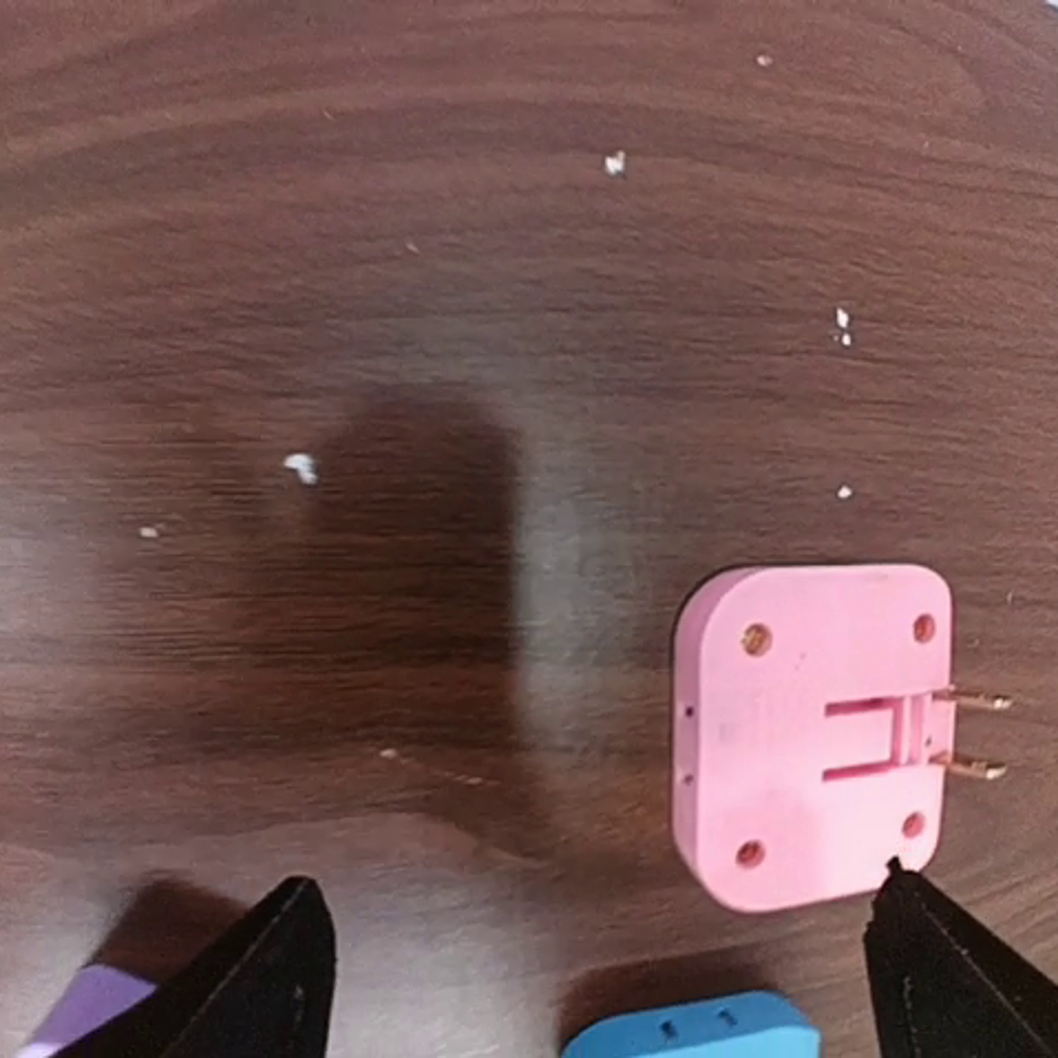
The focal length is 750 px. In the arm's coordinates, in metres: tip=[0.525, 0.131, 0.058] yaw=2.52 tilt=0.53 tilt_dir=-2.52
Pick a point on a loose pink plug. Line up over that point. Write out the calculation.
Loose pink plug: pixel (811, 732)
Going straight down, the gripper lands at: (559, 831)
Error right in the image: about 0.044 m
Error up in the image: about 0.019 m
Image right, in the arm's axes = (cos(yaw), sin(yaw)) = (cos(2.52), sin(2.52)) = (-0.813, 0.582)
Image up, in the arm's axes = (-sin(yaw), cos(yaw)) = (-0.582, -0.813)
Move = error right * image right + error up * image up = 0.044 * (-0.813, 0.582) + 0.019 * (-0.582, -0.813) = (-0.047, 0.010) m
New position = tip + move = (0.525, 0.131) + (-0.047, 0.010) = (0.478, 0.141) m
Distance to move = sqrt((-0.047)^2 + 0.010^2) = 0.048 m
Lined up to begin with (within 0.02 m)? 0.048 >= 0.02, so no
